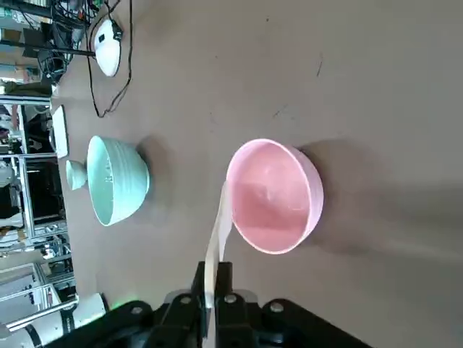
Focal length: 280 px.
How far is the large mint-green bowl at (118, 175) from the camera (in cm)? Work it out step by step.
Real size ≈ 16.7 cm
Edges: (113, 139), (124, 218)
Size in pixels = √((124 - 113)² + (218 - 139)²) = 80 px
Distance = focal length × real size / size in pixels = 280 × 16.7 / 80 = 58.5 cm
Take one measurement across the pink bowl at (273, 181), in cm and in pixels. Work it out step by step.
Real size ≈ 11.2 cm
Edges: (268, 139), (285, 252)
Size in pixels = √((285 - 268)² + (252 - 139)²) = 114 px
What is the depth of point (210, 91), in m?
0.43
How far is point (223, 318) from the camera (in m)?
0.10
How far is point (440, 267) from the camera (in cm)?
22.4
